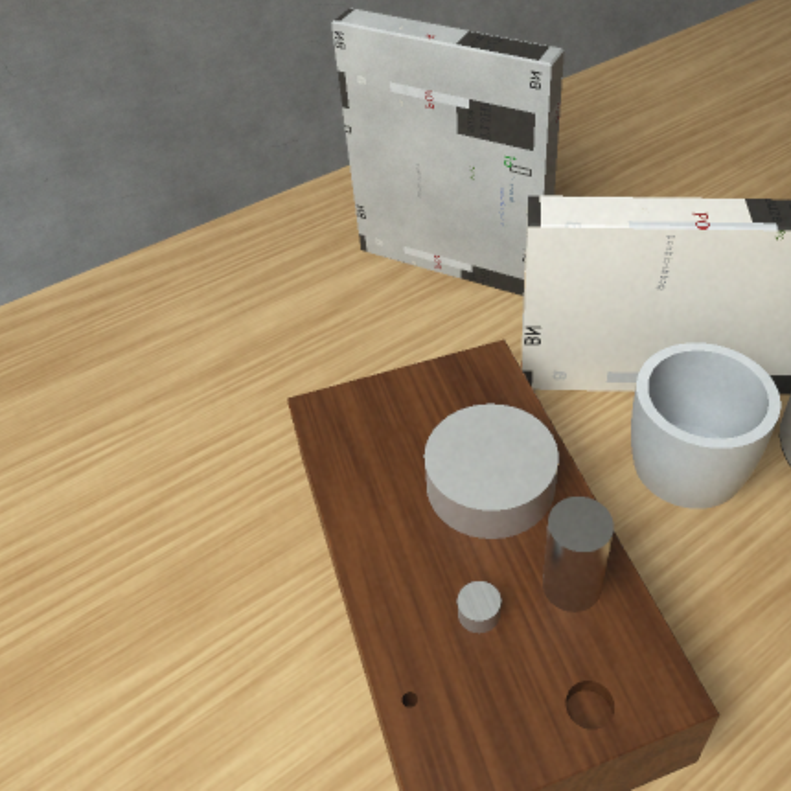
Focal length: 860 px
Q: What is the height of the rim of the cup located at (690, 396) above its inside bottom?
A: 0.038 m
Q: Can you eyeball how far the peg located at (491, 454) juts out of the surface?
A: 0.015 m
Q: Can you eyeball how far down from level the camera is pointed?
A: 48 degrees
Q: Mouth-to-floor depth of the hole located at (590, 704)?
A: 0.007 m
